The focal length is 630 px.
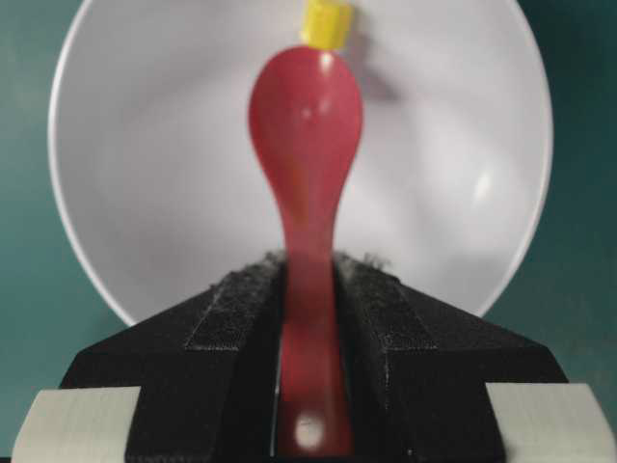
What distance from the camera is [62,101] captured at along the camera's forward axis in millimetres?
200

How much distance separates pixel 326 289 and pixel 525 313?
12.9 centimetres

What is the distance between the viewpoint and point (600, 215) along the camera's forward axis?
245 millimetres

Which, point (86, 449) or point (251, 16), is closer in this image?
point (86, 449)

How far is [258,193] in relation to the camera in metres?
0.250

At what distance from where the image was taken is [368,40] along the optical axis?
0.232 m

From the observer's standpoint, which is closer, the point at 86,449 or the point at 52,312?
the point at 86,449

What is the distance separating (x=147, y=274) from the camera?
0.722 feet

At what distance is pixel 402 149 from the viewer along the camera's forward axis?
241mm

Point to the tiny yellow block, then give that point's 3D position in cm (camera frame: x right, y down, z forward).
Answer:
[327, 23], at (0.7, -7.0, 20.2)

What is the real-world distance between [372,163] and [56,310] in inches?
6.16

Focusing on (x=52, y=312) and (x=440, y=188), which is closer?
(x=440, y=188)

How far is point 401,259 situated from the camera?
23.4 cm

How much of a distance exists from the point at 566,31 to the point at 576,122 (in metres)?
0.035

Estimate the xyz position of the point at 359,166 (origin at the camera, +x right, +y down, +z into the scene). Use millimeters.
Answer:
(21, -29, 245)

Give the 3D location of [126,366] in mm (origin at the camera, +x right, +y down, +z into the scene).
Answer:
(-24, 17, 86)

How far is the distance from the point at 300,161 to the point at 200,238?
79mm

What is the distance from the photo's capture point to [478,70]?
0.666 feet
